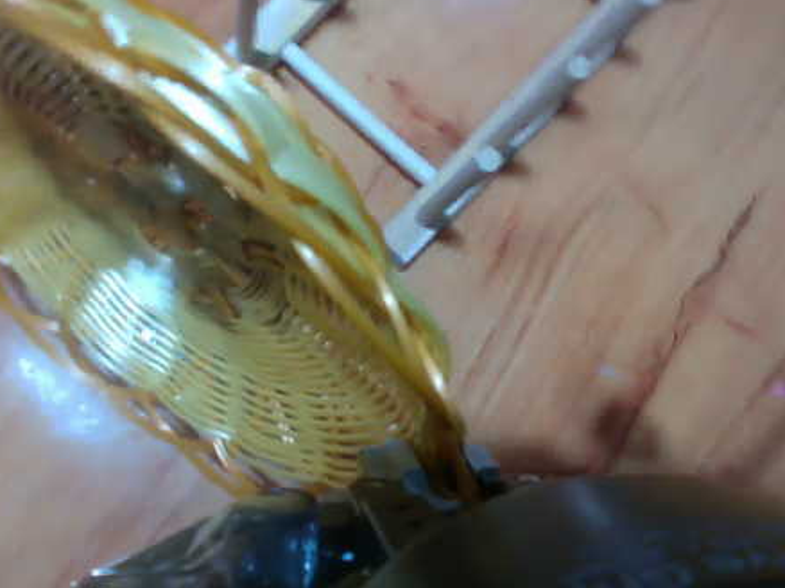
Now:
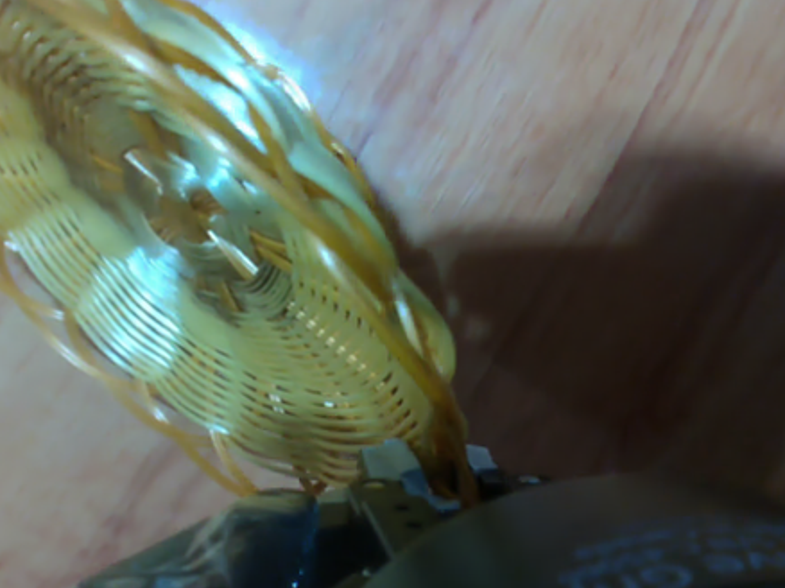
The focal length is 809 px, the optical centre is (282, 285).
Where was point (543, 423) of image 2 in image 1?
out of view
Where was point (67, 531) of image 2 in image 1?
out of view
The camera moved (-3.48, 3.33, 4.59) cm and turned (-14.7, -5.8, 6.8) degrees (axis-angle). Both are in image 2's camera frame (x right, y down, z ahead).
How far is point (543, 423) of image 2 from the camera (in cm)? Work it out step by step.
Match in image 1: out of view, so can't triangulate
Depth ≈ 34.4 cm
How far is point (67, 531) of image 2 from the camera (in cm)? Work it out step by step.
Match in image 1: out of view, so can't triangulate
Depth ≈ 35.7 cm
